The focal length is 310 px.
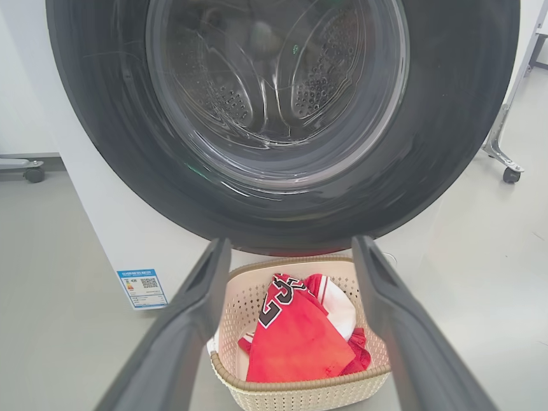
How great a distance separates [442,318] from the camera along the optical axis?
66.1 cm

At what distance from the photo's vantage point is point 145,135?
1.303 feet

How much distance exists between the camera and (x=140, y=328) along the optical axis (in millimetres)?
552

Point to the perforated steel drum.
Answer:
(317, 76)

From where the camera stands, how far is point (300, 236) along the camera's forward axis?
451mm

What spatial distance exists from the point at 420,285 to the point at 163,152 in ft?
2.129

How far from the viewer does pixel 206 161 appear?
44.0 centimetres

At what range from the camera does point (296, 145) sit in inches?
18.23

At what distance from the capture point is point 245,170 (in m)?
0.457

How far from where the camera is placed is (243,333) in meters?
0.529

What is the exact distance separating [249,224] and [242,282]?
0.425 ft

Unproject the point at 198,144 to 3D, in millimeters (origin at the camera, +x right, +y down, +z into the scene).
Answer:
(-103, -85, 438)

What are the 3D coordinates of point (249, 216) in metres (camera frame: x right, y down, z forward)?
(-0.035, 0.016, 0.452)

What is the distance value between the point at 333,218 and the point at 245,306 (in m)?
0.231
